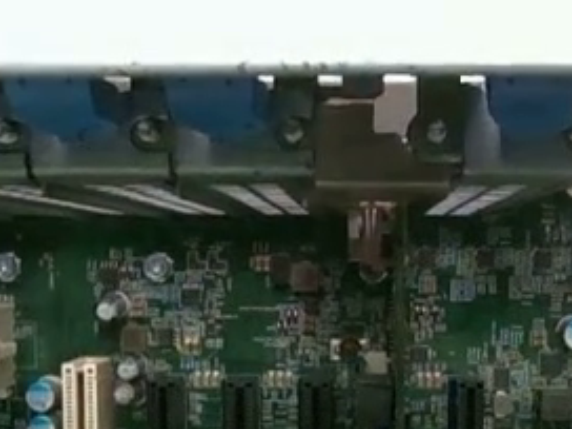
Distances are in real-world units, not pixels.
distance the spot at (240, 116) to the spot at (171, 413) = 0.130m
closest to lens, the spot at (270, 318) or the spot at (240, 116) = the spot at (240, 116)
the spot at (324, 26) or the spot at (272, 360) farther away = the spot at (272, 360)
farthest of the spot at (402, 1) and the spot at (329, 331) = the spot at (329, 331)
the spot at (171, 413) distance to camera = 0.221m
